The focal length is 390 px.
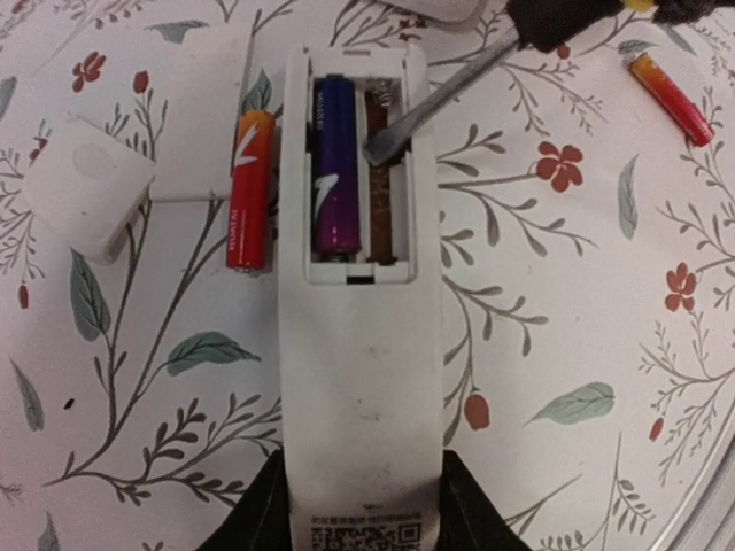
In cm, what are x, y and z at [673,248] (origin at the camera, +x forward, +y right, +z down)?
(10.8, 10.8, -0.8)

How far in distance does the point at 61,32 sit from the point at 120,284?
11.9 cm

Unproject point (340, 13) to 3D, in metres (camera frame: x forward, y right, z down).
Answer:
(0.112, -0.008, -0.086)

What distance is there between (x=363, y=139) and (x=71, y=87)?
0.379ft

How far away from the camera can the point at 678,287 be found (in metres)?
0.106

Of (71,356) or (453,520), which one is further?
(71,356)

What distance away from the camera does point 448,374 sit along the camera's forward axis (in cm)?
10.0

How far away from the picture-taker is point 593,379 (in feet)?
0.333

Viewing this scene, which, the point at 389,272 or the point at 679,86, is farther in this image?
the point at 679,86

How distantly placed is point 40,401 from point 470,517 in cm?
13.1

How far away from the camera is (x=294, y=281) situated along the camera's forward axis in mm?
80

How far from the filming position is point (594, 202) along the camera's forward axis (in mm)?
108

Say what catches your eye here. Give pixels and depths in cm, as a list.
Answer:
- remote control (362, 390): 7.8 cm
- white battery cover (86, 189): 9.6 cm
- desk (574, 344): 10.2 cm

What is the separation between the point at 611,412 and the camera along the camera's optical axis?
0.100 meters

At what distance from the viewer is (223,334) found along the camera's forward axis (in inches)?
3.91

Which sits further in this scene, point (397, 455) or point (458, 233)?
point (458, 233)

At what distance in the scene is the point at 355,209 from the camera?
84mm

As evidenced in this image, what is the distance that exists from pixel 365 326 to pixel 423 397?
0.064ft
